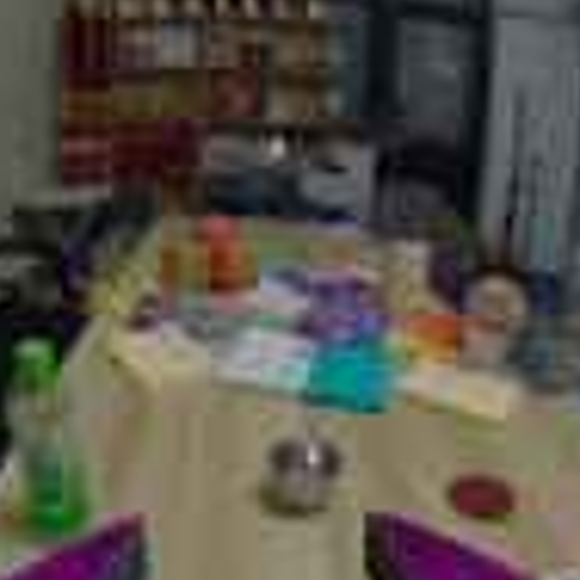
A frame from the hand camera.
Which is farther away in this picture, point (447,15) or point (15,305)?
point (447,15)
Work out how far point (564,52) is from the camera's viewpoint. I need it in centimetres. Digits only.
368
I need the depth offset of point (447,274) relative to point (570,323), please. I need it in centimetres. Digits only.
50
Please report the distance between the lens and point (145,58). I need it in centimetres. Digits only.
326
what is distance of point (286,46) to the camera
I need it in centimetres. Digits only.
336
how far away is point (447,274) from point (570,323)
I need it in centimetres. Digits only.
78
